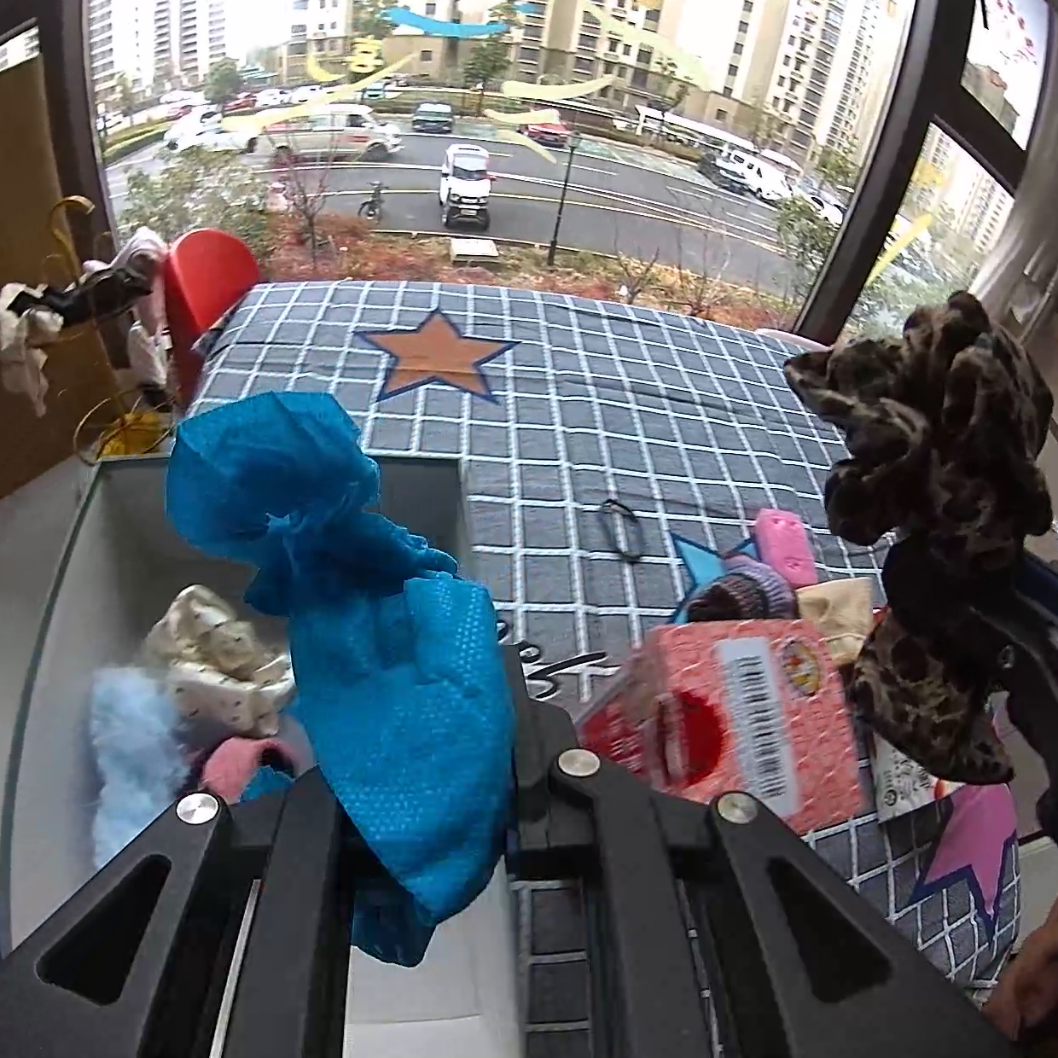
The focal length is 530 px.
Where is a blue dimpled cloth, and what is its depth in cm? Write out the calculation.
Location: (384, 632)
Edge pixels: (297, 692), (493, 607)
Apparent size = √((493 - 297)² + (692 - 607)²) = 214 px
Physical size ≈ 3.8 cm
Depth = focal length × physical size / apparent size = 530 × 3.8 / 214 = 9.4 cm
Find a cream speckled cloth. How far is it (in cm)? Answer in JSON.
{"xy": [222, 658], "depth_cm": 23.4}
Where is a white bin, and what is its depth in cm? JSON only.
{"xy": [68, 564], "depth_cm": 20.0}
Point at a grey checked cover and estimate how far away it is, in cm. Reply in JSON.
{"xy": [648, 393], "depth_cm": 47.2}
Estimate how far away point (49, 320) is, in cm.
58.3
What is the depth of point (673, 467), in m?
0.416
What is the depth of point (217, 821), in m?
0.063
